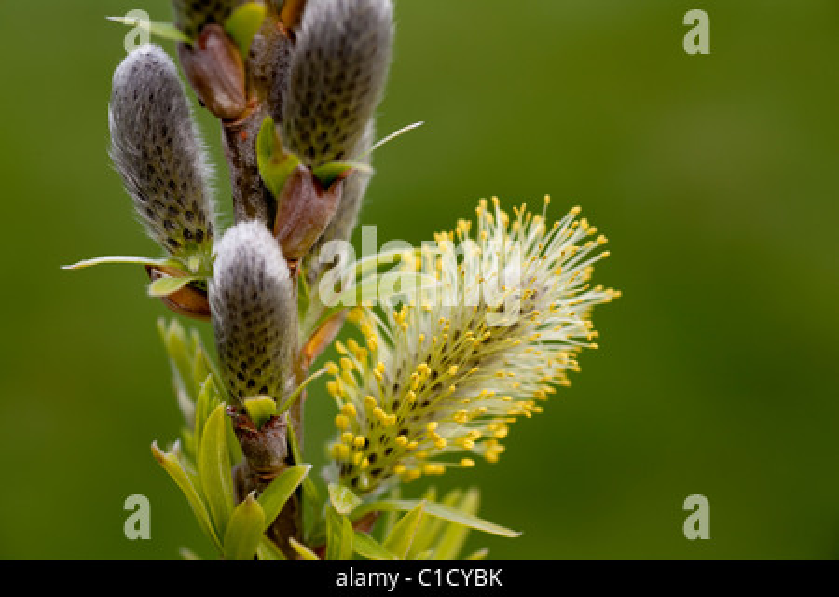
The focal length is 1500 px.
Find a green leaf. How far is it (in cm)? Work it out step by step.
Pixel: (437, 513)
Edge pixels: (357, 508), (521, 534)
Size in the image = √((521 - 357)² + (534 - 508)²) = 166 px
True size ≈ 1.7 cm
Depth = focal length × true size / size in the image = 1500 × 1.7 / 166 = 15.4 cm
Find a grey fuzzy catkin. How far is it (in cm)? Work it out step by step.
Pixel: (161, 152)
Edge pixels: (135, 51), (187, 254)
Size in the image = √((187 - 135)² + (254 - 51)²) = 210 px
True size ≈ 2.0 cm
Depth = focal length × true size / size in the image = 1500 × 2.0 / 210 = 14.3 cm
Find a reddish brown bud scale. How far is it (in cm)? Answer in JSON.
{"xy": [304, 211], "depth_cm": 14.1}
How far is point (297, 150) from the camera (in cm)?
14.0
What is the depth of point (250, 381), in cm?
14.4
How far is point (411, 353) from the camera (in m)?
0.161
